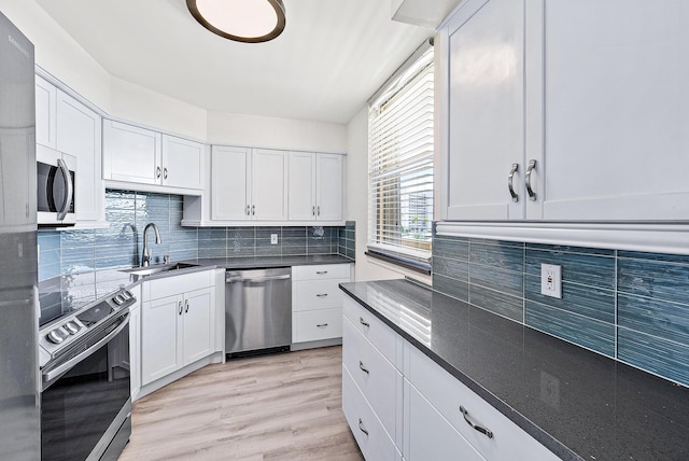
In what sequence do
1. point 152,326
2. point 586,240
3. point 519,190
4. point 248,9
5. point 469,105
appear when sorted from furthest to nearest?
1. point 152,326
2. point 248,9
3. point 469,105
4. point 519,190
5. point 586,240

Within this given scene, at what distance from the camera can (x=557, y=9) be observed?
82cm

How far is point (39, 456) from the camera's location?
0.91m

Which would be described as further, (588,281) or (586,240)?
(588,281)

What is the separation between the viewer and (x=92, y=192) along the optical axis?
2203 millimetres

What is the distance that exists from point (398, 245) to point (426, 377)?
4.75ft

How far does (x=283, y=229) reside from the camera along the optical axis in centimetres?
362

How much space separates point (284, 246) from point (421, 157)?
6.89 ft

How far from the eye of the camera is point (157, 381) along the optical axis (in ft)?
8.02

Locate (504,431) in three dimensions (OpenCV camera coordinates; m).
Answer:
(0.39, 0.49, 0.75)

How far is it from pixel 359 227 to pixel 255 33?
1.96 metres

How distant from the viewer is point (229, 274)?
292 cm

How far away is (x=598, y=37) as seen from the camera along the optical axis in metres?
0.72

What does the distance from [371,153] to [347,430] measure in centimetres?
227

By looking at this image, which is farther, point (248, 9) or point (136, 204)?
point (136, 204)

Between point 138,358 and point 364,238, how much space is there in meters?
2.11

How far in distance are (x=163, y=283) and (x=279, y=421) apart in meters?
1.39

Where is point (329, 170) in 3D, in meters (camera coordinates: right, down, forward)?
(-0.17, -0.69, 3.52)

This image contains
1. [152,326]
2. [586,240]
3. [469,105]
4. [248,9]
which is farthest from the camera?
[152,326]

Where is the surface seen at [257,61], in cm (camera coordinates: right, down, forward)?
(-63, -123, 221)

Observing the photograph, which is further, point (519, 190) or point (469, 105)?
point (469, 105)

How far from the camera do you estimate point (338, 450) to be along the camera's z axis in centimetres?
179

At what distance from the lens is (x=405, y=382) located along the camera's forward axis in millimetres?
1229
